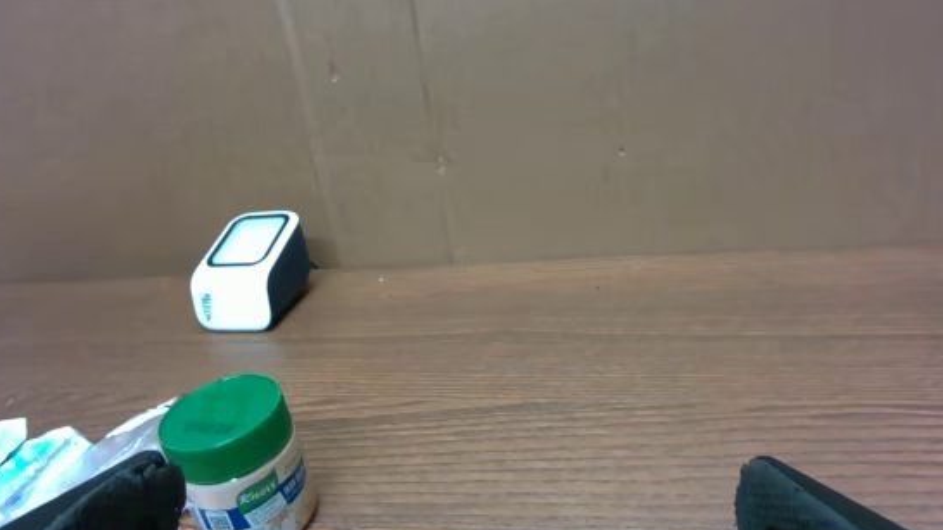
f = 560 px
### With view-space z negative in front of the camera, would the green-lidded jar at pixel (227, 425) or the white barcode scanner at pixel (251, 277) have a z of smaller magnitude? Choose the green-lidded jar at pixel (227, 425) or the white barcode scanner at pixel (251, 277).
A. the white barcode scanner
B. the green-lidded jar
B

### Considering only the white barcode scanner at pixel (251, 277) and the green-lidded jar at pixel (227, 425), is the green-lidded jar at pixel (227, 425) in the foreground or the background?
A. the background
B. the foreground
B

### Is the horizontal gap from the green-lidded jar at pixel (227, 425) to the left edge bigger than half the image width?
A. yes
B. no
B

